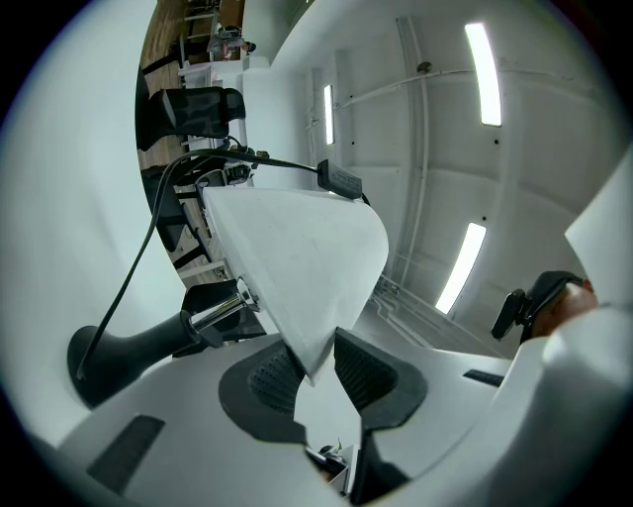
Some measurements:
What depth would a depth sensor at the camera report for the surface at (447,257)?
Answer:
1.98 metres.
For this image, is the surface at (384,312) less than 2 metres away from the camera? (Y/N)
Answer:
N.
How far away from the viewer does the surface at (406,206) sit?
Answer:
2.24 metres.
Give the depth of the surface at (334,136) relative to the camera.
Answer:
2.43 metres.
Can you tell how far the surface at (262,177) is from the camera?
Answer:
3.37 metres.
